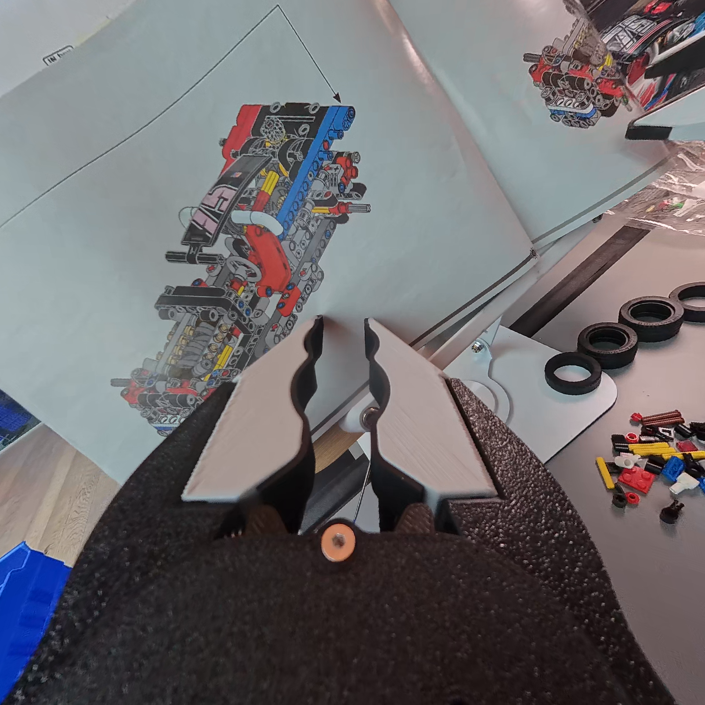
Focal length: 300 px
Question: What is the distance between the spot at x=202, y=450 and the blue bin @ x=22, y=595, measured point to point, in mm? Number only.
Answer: 435

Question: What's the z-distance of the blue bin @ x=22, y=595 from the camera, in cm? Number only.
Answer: 29.9

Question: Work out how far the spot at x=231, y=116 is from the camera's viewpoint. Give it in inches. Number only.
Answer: 5.1

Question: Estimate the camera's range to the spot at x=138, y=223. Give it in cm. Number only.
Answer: 12.9

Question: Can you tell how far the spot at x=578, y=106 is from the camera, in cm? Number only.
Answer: 15.2

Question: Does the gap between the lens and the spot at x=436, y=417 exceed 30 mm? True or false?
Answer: true

